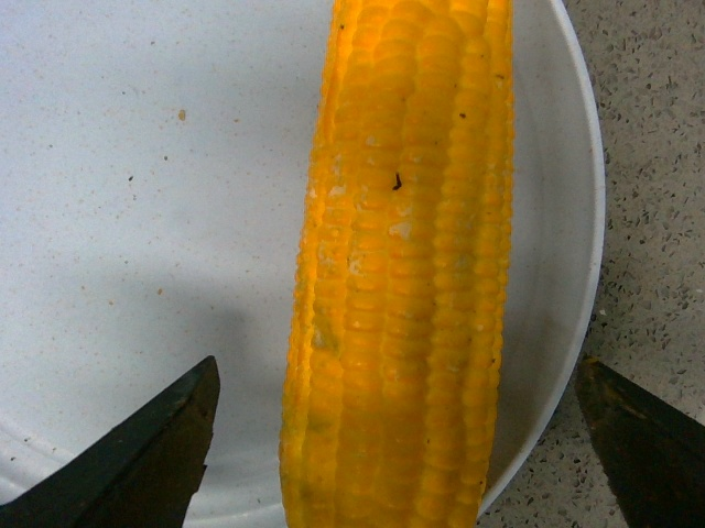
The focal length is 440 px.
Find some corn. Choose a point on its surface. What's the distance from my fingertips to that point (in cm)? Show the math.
Where the fingertips would meet: at (387, 367), depth ≈ 10.0 cm
Corn: at (394, 347), depth ≈ 8.2 cm
Ahead = object depth − fingertip depth = 8.2 − 10.0 = -1.8 cm
Right of the fingertips ≈ 0.0 cm
Down from the fingertips ≈ -0.8 cm
Total distance = √(ahead² + right² + down²) = √((-1.8)² + 0.0² + (-0.8)²) = 2.0 cm
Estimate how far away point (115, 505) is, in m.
0.06
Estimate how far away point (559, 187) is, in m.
0.11
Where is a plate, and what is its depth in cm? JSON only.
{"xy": [158, 120], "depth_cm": 12.6}
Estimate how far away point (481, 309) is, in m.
0.09
